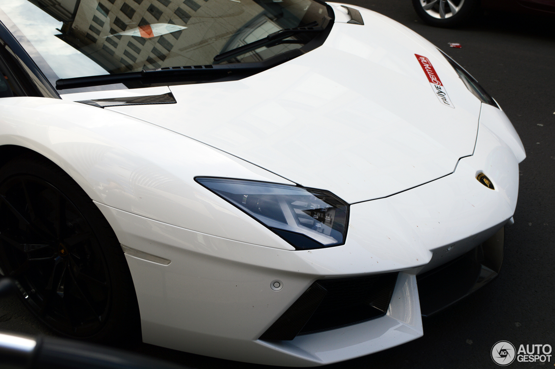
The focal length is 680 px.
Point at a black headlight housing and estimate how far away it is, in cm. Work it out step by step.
Pixel: (288, 210)
Edges: (196, 178), (346, 230)
Span in the image = sqrt((346 - 196)^2 + (230 - 178)^2) = 159 px
Real span: about 52.8 cm
Distance from the camera = focal length * real span / span in the image = 680 * 52.8 / 159 = 225.8 cm
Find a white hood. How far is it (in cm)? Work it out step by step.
Pixel: (337, 113)
Edges: (106, 108), (478, 111)
Span in the image = sqrt((478 - 106)^2 + (111 - 108)^2) = 372 px
Real span: about 146.4 cm
Distance from the camera = focal length * real span / span in the image = 680 * 146.4 / 372 = 267.6 cm
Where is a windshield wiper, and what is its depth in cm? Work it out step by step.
Pixel: (168, 75)
Edges: (56, 83), (297, 55)
Span in the image = sqrt((297 - 56)^2 + (83 - 55)^2) = 243 px
Real span: about 97.4 cm
Distance from the camera = focal length * real span / span in the image = 680 * 97.4 / 243 = 272.6 cm
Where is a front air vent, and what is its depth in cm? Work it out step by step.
Pixel: (334, 306)
Edges: (259, 338), (396, 281)
Span in the image = sqrt((396 - 259)^2 + (338 - 281)^2) = 148 px
Real span: about 51.0 cm
Distance from the camera = focal length * real span / span in the image = 680 * 51.0 / 148 = 234.3 cm
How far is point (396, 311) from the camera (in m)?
2.371
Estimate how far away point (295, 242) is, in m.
2.188
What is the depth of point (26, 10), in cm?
271.6
